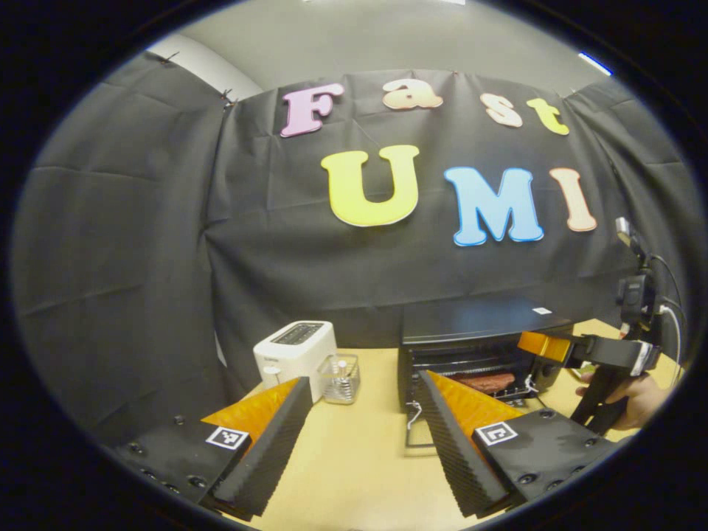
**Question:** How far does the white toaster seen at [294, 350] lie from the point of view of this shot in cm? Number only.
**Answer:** 44

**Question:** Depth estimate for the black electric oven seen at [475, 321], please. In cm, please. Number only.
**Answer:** 42

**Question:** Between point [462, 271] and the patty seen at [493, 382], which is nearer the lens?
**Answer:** patty seen at [493, 382]

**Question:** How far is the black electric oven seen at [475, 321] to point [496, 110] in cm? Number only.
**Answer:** 109

